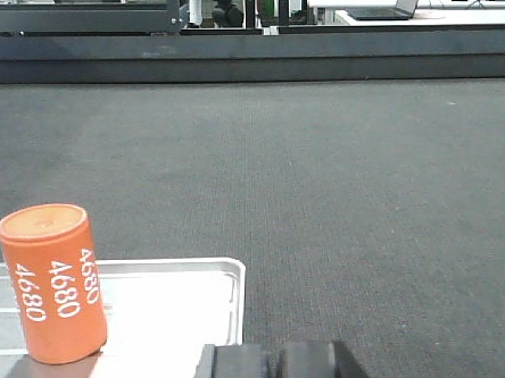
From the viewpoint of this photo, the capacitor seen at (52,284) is 29.9 cm away.
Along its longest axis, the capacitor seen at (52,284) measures 9.2 cm.
